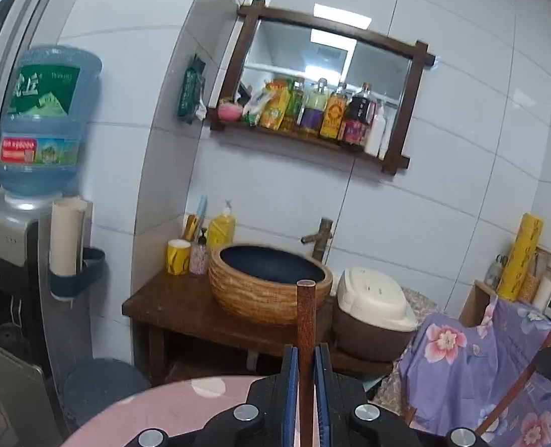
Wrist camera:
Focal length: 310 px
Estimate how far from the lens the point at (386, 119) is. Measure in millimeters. 1068 millimeters
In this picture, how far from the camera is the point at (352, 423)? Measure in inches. 3 inches
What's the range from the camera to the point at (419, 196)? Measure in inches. 44 inches
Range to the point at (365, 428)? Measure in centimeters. 6 centimeters
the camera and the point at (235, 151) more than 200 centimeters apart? No
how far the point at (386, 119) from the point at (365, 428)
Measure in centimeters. 117 centimeters
